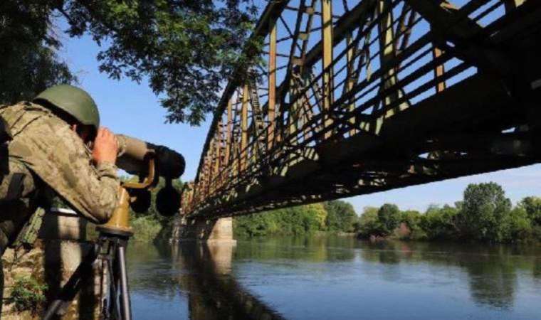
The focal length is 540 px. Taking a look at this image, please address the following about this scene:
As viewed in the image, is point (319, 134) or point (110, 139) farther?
point (319, 134)

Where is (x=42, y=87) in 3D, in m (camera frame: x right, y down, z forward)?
(-6.74, -2.15, 15.99)

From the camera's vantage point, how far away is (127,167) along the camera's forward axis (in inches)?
107

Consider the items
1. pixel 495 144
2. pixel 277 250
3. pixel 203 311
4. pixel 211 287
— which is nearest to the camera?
pixel 495 144

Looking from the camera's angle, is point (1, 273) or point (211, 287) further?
point (211, 287)

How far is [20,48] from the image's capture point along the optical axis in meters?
10.2

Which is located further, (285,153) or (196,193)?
(196,193)

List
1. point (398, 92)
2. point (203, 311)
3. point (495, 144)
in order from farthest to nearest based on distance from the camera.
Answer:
point (203, 311), point (398, 92), point (495, 144)

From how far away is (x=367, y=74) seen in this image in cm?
1306

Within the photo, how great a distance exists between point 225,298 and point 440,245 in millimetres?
58425

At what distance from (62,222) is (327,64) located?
6.77m

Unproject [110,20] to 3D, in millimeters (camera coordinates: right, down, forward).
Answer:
(-2257, -1965, 7648)

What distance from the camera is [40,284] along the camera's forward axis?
20.9ft

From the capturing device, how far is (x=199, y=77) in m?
9.27

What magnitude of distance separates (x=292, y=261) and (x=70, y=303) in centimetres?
3595

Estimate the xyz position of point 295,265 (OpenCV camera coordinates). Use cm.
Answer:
(155, 665, 3409)

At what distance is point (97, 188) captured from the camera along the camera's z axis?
86.2 inches

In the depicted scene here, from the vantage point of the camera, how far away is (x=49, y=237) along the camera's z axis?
6.47 m

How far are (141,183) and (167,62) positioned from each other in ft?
20.9

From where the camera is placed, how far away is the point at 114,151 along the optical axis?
2.34 metres

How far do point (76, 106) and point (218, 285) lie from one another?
22072 mm

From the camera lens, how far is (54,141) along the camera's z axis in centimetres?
219

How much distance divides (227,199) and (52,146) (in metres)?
26.2
